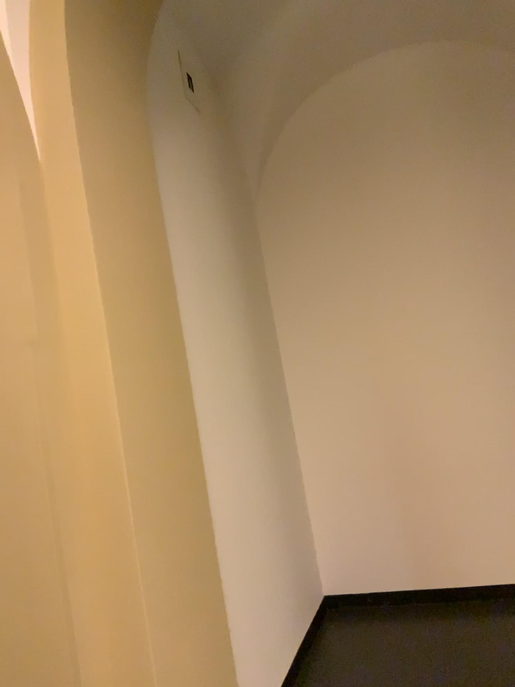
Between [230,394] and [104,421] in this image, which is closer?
[104,421]

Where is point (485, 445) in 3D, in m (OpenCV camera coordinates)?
(1.48, 0.71, 3.71)

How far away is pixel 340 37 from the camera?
3.86m

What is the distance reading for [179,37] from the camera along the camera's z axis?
335 cm

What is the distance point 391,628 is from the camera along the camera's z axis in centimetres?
344

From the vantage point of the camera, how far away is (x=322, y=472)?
13.1ft

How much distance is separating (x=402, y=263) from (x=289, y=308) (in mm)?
842

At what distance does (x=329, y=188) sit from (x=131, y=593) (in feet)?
10.5

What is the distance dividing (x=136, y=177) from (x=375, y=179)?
236 cm

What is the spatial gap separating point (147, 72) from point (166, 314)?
1.00 metres

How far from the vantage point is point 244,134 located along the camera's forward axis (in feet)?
13.1

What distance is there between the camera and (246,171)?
4102 millimetres

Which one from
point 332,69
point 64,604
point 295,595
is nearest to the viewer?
point 64,604

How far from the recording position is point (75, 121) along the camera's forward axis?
176cm

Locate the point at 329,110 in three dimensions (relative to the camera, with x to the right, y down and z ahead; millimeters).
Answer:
(531, -1628, 4141)

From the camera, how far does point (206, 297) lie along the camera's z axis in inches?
116

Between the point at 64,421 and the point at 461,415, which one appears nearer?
the point at 64,421

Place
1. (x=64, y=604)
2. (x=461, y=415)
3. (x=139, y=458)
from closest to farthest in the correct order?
(x=64, y=604) → (x=139, y=458) → (x=461, y=415)

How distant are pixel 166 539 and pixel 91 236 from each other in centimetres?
94

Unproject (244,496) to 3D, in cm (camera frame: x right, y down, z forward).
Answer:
(-6, 81, 288)

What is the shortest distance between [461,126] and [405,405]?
191 cm

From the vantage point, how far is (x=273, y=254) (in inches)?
165

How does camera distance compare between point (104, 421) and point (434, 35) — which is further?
point (434, 35)
